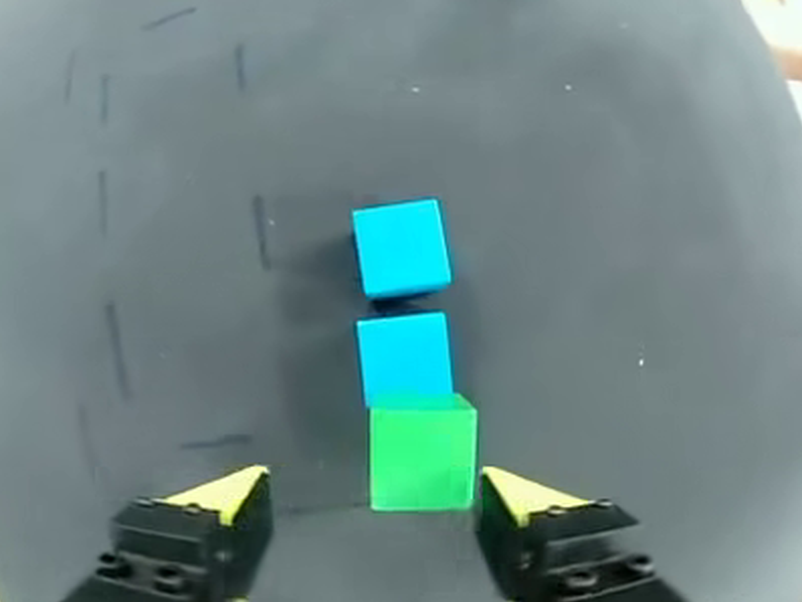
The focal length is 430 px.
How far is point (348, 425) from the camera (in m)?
0.173
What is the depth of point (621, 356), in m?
0.168
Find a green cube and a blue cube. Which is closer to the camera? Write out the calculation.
Green cube: at (423, 435), depth ≈ 11.3 cm
Blue cube: at (405, 354), depth ≈ 14.3 cm
Compare the depths: 11.3 < 14.3
Closer to the camera: green cube
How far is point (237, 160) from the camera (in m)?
0.177
